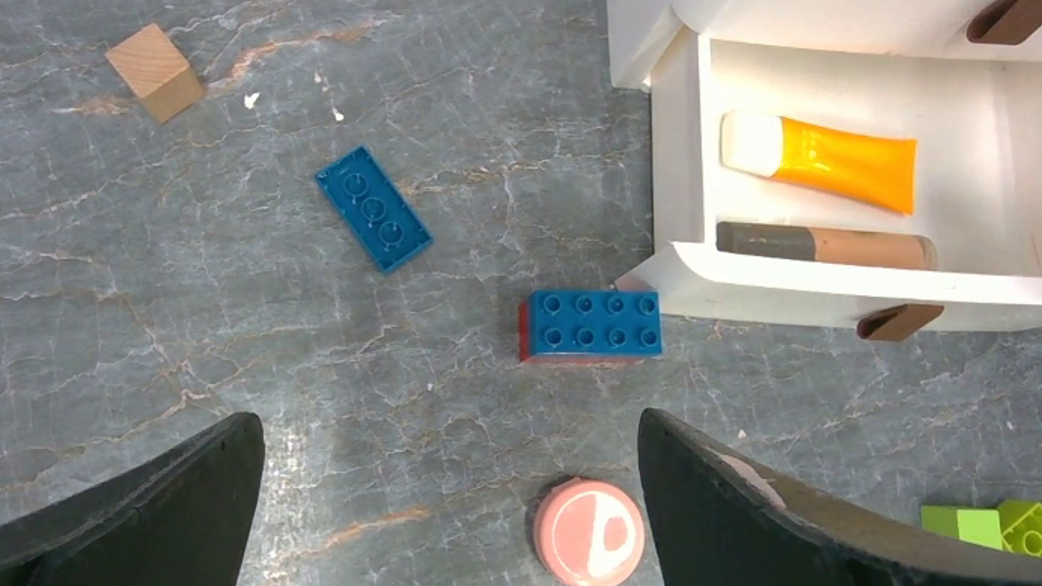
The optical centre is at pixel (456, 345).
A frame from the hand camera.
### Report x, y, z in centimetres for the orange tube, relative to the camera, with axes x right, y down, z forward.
[20.3, -10.7, 35.4]

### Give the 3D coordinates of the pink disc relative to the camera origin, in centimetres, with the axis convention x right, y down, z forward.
[6.5, 9.4, 32.5]

